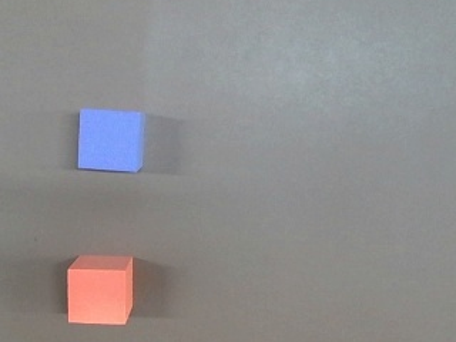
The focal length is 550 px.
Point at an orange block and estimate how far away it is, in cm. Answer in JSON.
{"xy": [99, 291], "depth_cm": 58.1}
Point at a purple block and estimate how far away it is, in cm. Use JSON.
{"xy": [110, 141], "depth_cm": 55.2}
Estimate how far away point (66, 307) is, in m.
0.650
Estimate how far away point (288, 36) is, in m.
0.590
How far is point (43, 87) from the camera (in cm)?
60.5
